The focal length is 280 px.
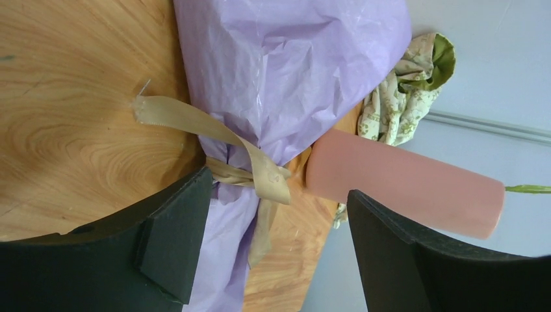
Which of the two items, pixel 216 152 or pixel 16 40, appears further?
pixel 216 152

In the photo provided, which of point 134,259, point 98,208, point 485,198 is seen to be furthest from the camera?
point 485,198

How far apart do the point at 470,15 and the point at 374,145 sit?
1.257 ft

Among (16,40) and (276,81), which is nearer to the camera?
(16,40)

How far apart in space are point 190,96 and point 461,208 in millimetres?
373

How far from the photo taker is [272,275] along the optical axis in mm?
475

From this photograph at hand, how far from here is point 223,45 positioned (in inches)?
6.34

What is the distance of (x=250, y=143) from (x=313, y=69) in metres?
0.071

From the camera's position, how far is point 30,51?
0.393 feet

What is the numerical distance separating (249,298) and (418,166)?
1.028 ft

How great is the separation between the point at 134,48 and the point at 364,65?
0.177m

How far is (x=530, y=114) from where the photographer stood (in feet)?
2.446

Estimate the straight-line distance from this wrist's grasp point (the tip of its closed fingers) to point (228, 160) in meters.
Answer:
0.073

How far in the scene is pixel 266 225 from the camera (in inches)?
10.36

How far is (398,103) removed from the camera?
2.319 ft

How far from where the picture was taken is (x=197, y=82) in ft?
0.570

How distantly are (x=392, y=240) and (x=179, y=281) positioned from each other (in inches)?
2.90

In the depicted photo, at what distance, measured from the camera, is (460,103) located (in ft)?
2.683

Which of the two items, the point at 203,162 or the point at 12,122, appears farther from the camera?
the point at 203,162

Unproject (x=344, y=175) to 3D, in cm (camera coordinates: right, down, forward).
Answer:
(9.7, 2.6, 43.0)

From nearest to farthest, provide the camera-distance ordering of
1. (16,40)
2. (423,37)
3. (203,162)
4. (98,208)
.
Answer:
(16,40), (98,208), (203,162), (423,37)

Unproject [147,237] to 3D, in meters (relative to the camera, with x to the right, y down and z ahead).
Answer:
(-0.037, 0.022, 0.079)

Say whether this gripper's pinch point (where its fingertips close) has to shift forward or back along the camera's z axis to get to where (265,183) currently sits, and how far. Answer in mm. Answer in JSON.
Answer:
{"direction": "forward", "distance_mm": 45}

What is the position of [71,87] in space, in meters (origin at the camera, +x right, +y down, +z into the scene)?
(-0.103, -0.035, 0.137)

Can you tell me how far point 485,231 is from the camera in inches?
14.52

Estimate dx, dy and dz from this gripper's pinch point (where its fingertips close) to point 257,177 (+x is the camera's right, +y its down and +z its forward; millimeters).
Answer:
(-15, -6, 40)

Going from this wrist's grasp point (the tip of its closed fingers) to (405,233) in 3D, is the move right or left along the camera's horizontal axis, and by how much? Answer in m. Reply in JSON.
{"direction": "right", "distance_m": 0.039}
